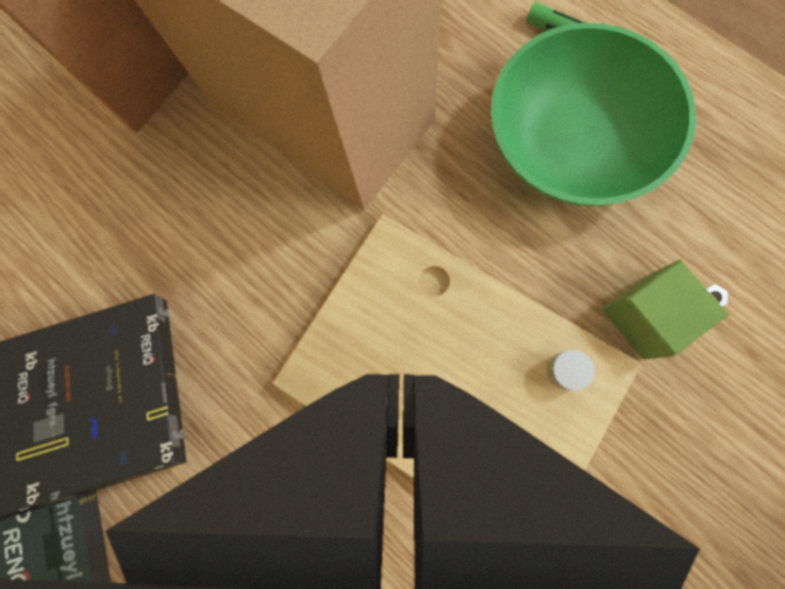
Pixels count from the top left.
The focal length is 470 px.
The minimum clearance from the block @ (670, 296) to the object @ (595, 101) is 32 mm.
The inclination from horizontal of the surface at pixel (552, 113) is 0 degrees.
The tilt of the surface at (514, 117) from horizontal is 44 degrees.
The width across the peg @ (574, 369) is 17 mm.
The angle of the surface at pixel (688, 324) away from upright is 90 degrees.
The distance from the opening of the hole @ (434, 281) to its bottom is 5 mm.
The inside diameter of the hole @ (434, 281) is 15 mm.
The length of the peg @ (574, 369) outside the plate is 12 mm.
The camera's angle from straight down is 11 degrees.
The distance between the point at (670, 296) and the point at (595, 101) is 112 mm.
